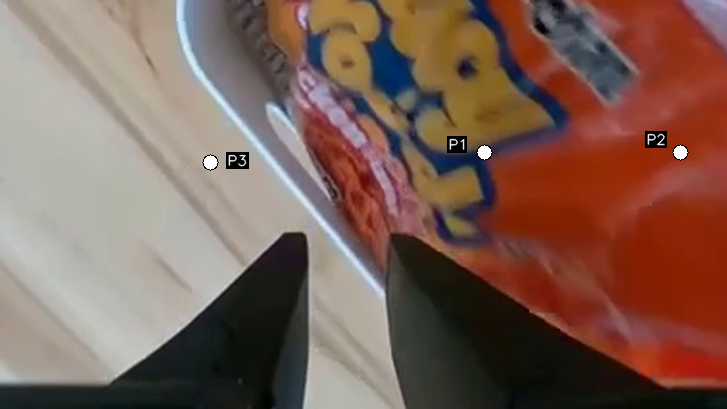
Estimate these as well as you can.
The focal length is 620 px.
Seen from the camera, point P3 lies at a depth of 23.1 centimetres.
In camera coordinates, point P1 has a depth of 10.2 centimetres.
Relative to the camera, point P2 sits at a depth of 9.0 centimetres.
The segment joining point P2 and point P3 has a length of 17.3 centimetres.
